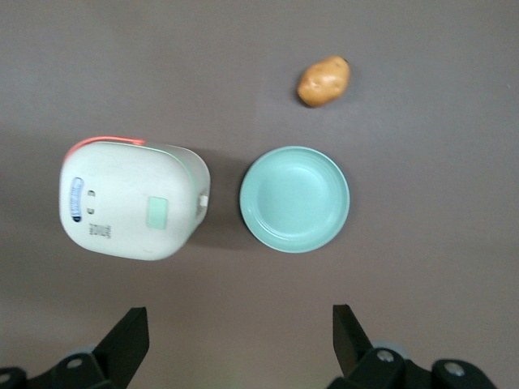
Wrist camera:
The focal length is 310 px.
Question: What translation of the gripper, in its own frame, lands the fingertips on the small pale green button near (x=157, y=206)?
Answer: Using the gripper's own axes, the move from the fingertips to the small pale green button near (x=157, y=206) is 0.135m left, 0.003m up and 0.271m forward.

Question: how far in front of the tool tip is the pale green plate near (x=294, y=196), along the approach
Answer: The forward distance from the fingertips along the approach axis to the pale green plate near (x=294, y=196) is 0.441m.

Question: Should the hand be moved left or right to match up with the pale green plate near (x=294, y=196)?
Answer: Measured against the claw, the pale green plate near (x=294, y=196) lies right.

